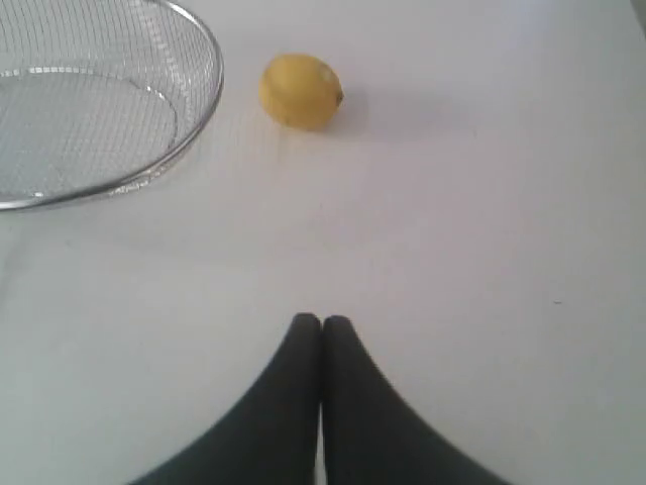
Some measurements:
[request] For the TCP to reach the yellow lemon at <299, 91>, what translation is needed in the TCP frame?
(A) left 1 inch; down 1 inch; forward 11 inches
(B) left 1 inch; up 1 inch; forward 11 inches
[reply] B
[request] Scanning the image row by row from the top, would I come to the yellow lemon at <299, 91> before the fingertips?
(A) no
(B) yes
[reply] B
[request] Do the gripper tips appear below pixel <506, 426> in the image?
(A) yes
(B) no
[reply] B
